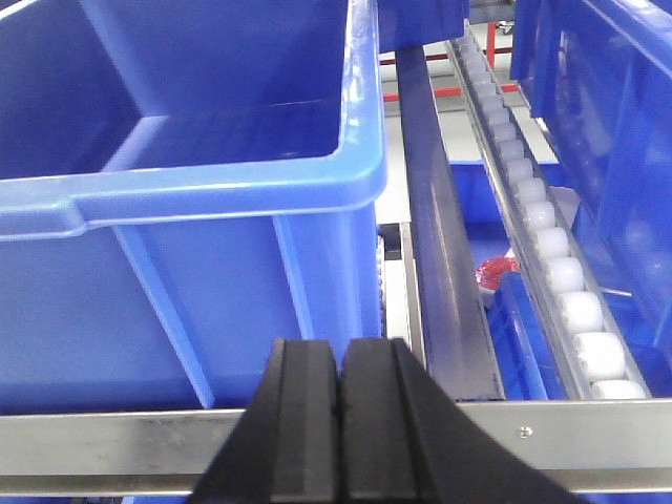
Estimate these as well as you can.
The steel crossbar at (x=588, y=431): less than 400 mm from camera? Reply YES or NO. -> YES
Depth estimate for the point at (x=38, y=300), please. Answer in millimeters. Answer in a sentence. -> The depth is 259 mm.
